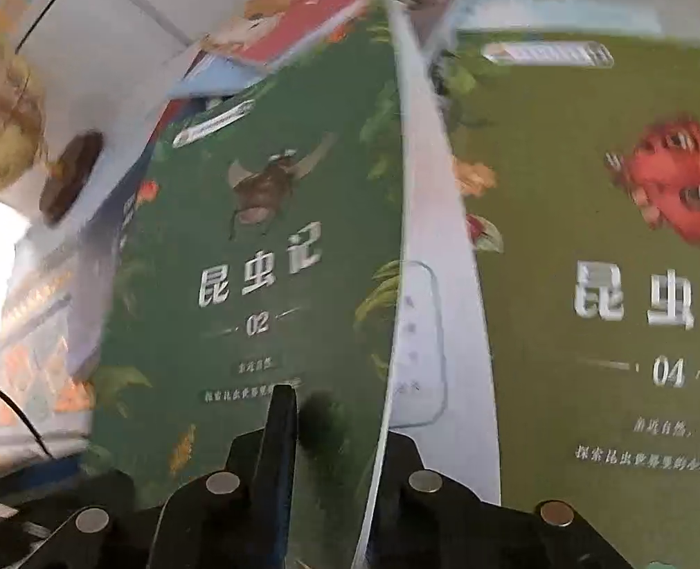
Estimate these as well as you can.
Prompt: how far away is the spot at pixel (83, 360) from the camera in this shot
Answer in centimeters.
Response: 26.0 cm

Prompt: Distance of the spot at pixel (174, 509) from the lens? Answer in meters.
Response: 0.062 m

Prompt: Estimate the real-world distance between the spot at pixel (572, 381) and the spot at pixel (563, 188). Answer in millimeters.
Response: 68 mm

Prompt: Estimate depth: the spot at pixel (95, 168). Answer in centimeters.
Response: 42.1 cm

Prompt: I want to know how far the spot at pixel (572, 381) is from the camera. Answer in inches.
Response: 4.7 in

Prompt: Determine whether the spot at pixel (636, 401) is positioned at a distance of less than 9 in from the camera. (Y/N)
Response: Y

